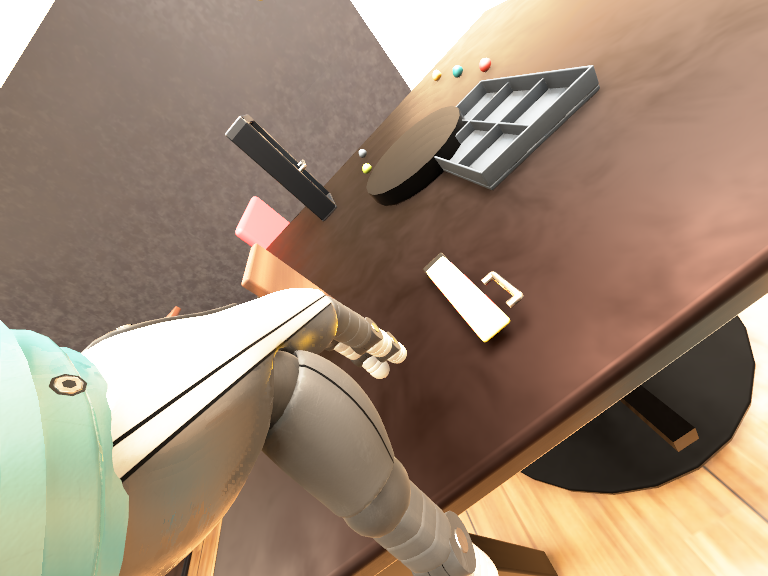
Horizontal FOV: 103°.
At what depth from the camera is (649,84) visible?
0.28 meters

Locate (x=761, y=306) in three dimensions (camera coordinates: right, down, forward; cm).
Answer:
(85.9, 4.2, 69.3)

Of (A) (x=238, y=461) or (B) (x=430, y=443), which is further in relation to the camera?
(B) (x=430, y=443)

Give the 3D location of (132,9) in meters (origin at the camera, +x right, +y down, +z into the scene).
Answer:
(-1.140, -1.262, 1.381)

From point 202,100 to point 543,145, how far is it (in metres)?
1.89

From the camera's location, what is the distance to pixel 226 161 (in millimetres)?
1766

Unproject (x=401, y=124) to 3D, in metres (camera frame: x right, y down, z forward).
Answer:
(0.044, -0.408, 0.760)

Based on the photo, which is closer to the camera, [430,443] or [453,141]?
[430,443]

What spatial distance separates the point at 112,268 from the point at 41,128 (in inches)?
30.30

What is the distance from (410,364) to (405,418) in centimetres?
4.9

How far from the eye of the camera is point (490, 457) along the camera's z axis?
19.6cm

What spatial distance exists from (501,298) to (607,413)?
2.348 ft

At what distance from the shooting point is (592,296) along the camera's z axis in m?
0.21

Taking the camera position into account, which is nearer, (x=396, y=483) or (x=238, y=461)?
(x=238, y=461)

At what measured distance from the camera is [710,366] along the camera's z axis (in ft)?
2.21

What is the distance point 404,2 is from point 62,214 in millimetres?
2226

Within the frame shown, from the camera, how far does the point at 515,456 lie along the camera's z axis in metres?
0.19

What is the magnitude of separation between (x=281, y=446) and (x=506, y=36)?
2.659 ft

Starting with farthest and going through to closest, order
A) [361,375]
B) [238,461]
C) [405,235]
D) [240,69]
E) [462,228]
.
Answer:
[240,69], [405,235], [462,228], [361,375], [238,461]

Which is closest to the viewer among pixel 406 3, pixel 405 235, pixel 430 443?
pixel 430 443

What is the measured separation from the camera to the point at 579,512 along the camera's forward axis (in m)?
0.70

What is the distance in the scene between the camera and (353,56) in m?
1.68

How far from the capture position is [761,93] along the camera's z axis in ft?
0.69
